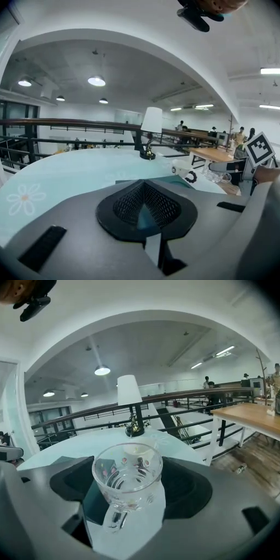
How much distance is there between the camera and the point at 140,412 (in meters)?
0.902

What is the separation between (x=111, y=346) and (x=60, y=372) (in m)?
2.789

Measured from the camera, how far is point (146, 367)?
504.2 centimetres

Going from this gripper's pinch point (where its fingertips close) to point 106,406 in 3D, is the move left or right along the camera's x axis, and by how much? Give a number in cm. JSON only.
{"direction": "left", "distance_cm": 34.8}

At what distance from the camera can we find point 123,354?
3.276 m

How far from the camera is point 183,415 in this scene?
4.381m

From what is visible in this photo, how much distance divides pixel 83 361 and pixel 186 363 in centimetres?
646.2

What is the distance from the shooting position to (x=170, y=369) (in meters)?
5.224

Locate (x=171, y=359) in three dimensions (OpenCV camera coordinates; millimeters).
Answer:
(2230, -3937, 4659)

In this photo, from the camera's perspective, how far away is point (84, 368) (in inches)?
128.29

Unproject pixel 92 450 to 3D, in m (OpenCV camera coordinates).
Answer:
(-0.254, 0.169, 0.391)

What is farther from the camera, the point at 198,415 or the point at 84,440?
the point at 198,415

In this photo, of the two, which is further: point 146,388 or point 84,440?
point 146,388

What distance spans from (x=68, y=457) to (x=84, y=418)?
7048mm

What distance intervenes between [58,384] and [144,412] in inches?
228.78

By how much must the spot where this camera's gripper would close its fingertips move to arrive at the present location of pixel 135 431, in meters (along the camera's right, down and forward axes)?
(-0.006, 0.021, 0.423)

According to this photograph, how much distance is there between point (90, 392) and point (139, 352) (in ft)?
14.495

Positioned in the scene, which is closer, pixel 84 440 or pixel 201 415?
pixel 84 440

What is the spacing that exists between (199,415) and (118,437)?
3644 millimetres

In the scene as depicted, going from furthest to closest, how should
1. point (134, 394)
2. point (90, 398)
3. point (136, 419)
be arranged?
point (90, 398) → point (136, 419) → point (134, 394)

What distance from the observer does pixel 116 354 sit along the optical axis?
314.1cm

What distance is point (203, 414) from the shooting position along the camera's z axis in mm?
2913

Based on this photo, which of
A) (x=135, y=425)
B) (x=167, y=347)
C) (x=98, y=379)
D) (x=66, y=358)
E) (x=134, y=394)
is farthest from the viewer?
(x=98, y=379)

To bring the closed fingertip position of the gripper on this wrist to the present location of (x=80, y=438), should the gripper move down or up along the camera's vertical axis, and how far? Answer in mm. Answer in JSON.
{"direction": "down", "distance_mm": 107}

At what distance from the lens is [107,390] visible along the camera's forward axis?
5.540 meters

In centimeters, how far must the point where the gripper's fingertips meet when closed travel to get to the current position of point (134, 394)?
41.7

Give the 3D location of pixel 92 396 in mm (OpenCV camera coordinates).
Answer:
(-3671, -1823, 5590)
